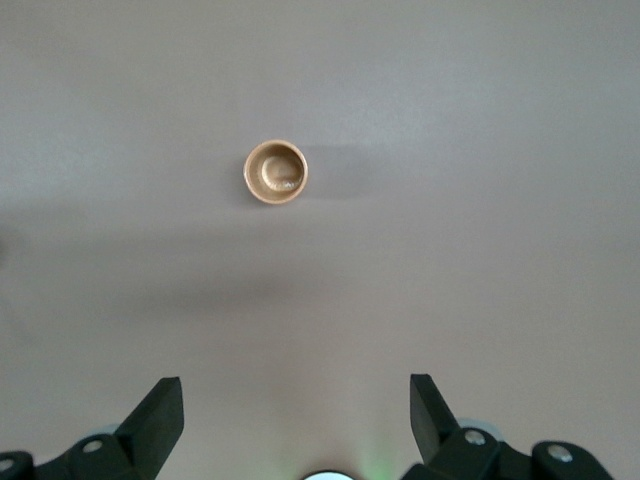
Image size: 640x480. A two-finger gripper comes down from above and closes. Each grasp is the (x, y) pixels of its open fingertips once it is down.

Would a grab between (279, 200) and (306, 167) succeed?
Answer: No

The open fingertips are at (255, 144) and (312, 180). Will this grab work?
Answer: Yes

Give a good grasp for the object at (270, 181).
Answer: [[243, 166], [310, 160]]

